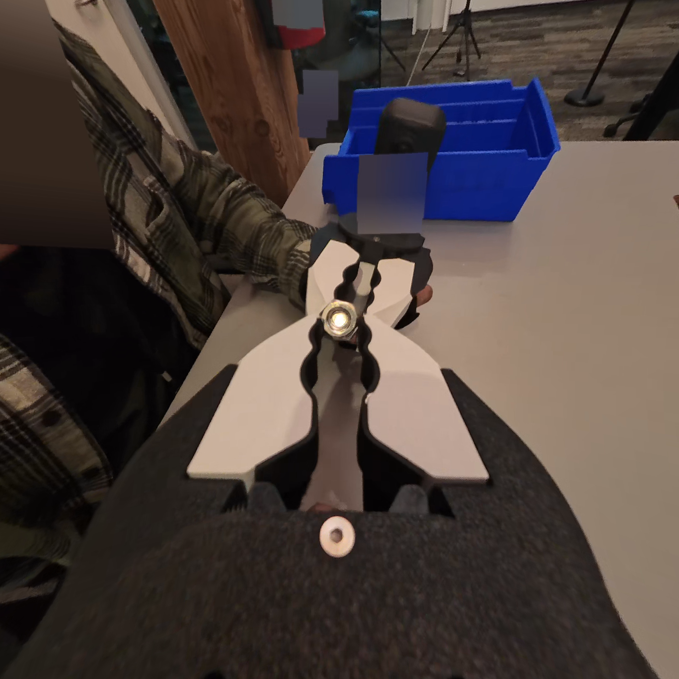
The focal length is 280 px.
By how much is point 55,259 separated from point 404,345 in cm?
27.5

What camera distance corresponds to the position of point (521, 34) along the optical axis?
2.879 metres

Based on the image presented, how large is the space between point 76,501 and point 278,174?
28.61 inches

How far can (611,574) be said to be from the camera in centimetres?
21.1

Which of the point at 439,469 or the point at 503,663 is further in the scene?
the point at 439,469

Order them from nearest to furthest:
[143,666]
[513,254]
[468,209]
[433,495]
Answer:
[143,666] < [433,495] < [513,254] < [468,209]

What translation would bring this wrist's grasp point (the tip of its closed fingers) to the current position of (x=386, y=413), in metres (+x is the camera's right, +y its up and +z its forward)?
(0.013, -0.029, -0.066)

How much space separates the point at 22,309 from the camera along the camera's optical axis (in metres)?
0.204

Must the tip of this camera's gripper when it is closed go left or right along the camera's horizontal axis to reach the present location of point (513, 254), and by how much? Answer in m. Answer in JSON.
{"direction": "right", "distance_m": 0.236}

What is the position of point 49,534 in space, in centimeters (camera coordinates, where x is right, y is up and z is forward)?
(-27.7, -18.6, 27.2)

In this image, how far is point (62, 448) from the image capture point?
0.245 meters

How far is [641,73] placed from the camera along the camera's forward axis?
215.2cm

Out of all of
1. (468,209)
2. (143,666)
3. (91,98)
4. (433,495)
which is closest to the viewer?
(143,666)

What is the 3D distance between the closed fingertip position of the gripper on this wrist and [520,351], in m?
0.261

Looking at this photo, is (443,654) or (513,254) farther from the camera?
(513,254)

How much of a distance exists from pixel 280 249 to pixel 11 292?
0.233 metres

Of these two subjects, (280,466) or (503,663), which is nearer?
(503,663)

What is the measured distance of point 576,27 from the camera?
280.1cm

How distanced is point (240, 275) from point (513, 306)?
431 mm

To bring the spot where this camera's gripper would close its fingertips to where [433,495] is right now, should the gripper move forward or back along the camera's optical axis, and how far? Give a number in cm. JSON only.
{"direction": "back", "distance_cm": 8.2}

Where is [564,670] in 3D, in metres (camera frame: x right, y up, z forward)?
(0.029, -0.043, 0.037)

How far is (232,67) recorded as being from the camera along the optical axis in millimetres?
554

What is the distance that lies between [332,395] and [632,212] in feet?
1.605

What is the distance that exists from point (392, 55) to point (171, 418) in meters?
3.899

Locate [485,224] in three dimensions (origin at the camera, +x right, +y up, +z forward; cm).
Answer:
(21.8, 17.2, 42.4)

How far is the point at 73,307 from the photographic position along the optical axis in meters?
0.233

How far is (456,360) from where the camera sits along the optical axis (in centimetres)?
31.5
